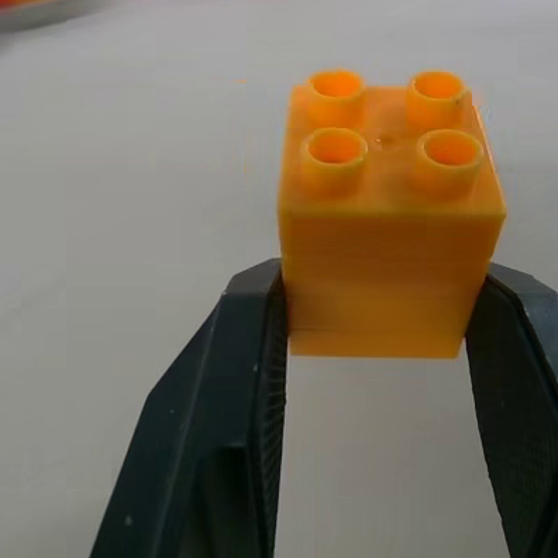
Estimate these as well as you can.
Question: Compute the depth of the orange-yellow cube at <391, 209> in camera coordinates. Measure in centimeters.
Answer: Roughly 7.9 cm.

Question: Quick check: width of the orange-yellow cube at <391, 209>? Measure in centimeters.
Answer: About 3.2 cm.

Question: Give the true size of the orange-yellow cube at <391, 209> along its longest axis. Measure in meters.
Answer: Roughly 0.047 m.

